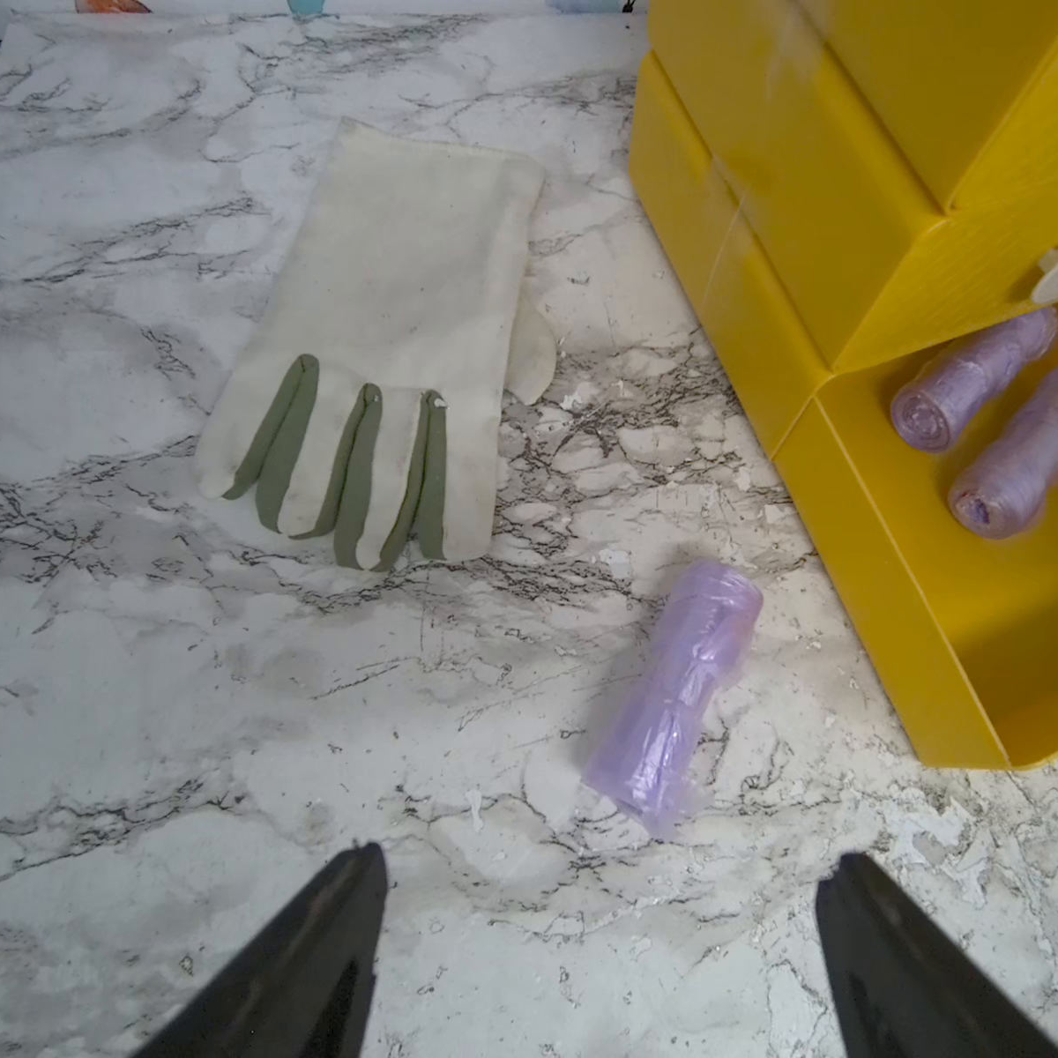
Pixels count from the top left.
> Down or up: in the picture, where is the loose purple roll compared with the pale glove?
Down
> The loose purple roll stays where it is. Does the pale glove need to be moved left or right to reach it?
Right
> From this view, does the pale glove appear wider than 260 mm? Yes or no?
No
